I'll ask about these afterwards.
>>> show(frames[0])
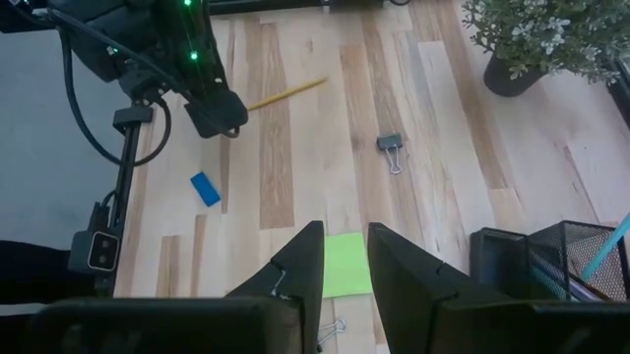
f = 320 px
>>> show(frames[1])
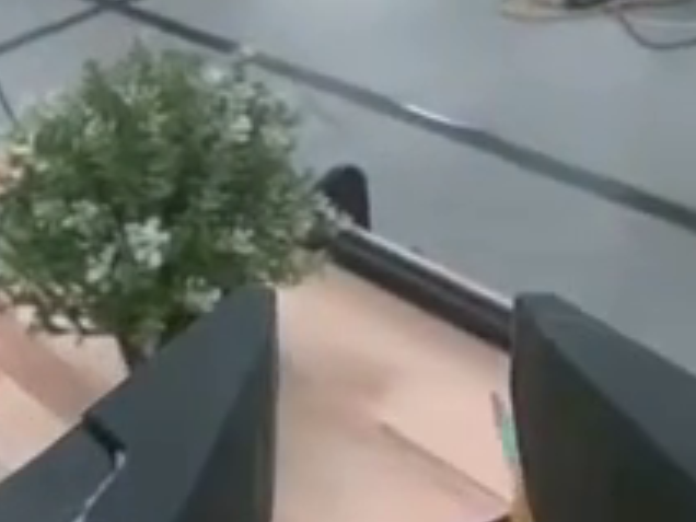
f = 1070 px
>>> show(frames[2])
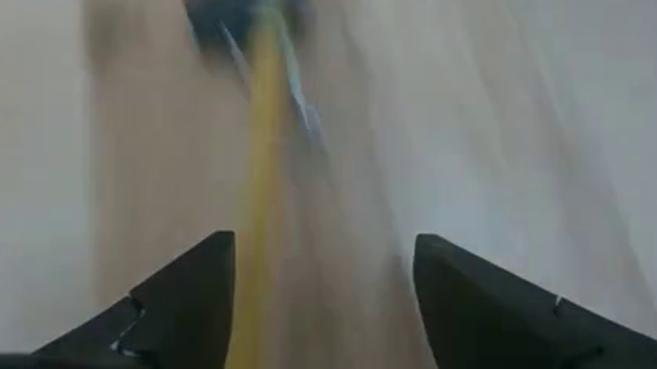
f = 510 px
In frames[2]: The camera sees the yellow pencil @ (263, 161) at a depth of 14 cm.
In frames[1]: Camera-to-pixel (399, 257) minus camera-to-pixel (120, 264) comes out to 22 cm.
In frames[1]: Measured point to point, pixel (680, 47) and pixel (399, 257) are 241 cm apart.
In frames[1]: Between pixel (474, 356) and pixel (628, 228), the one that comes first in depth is pixel (474, 356).
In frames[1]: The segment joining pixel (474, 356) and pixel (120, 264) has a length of 26 cm.
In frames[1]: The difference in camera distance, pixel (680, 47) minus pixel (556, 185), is 50 cm.
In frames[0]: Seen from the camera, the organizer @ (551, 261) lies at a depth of 33 cm.
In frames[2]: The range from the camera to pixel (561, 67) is 14 cm.
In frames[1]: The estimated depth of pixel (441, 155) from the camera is 257 cm.
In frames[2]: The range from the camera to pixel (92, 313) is 13 cm.
